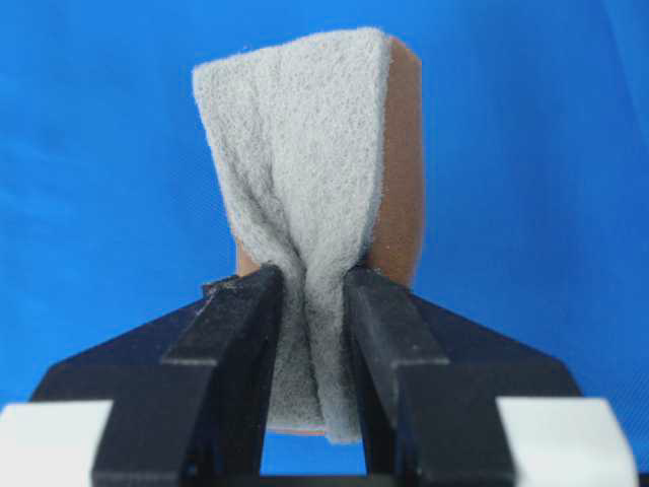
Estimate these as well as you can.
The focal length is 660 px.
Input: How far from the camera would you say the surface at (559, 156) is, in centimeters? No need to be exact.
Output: 28 cm
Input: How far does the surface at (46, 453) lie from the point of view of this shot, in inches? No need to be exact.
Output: 3 in
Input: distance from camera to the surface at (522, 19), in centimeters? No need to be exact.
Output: 30 cm
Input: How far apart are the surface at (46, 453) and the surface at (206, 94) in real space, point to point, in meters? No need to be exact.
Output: 0.11 m
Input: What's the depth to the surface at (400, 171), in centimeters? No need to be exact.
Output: 16 cm
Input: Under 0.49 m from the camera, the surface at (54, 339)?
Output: yes
